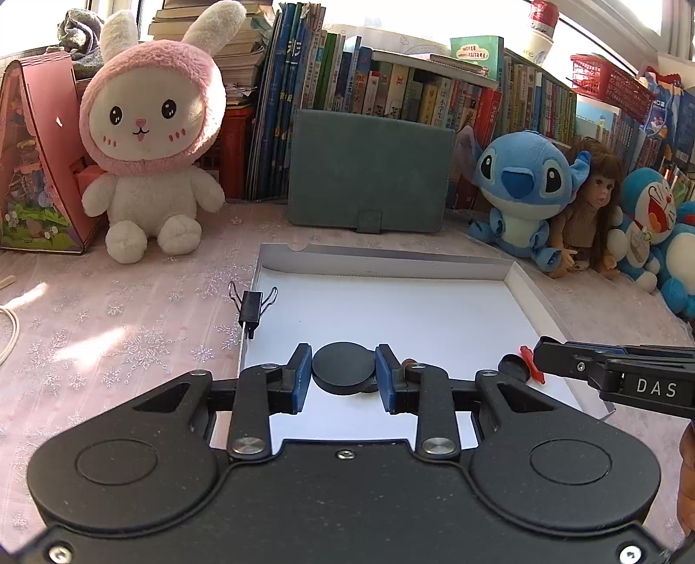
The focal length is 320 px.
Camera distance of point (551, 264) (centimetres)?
39.6

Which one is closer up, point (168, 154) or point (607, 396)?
point (607, 396)

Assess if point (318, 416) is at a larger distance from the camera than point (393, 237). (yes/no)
No

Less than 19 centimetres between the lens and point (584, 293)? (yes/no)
No

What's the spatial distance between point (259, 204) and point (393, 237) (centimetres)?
18.9

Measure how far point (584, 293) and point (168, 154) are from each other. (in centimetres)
58.0

